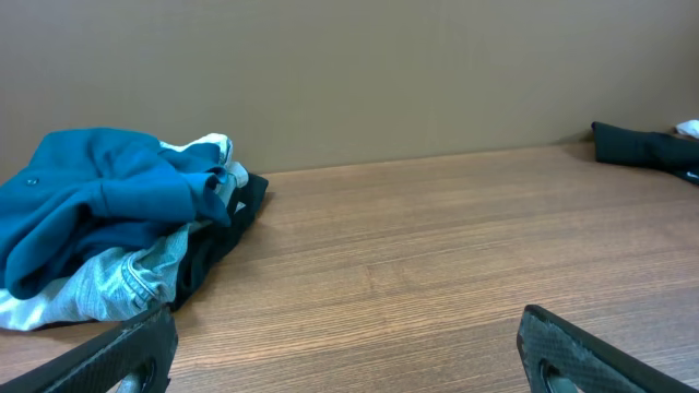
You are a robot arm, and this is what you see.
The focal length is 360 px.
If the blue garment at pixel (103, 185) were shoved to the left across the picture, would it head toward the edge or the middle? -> the edge
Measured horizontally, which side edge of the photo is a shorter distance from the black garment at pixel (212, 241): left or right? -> left
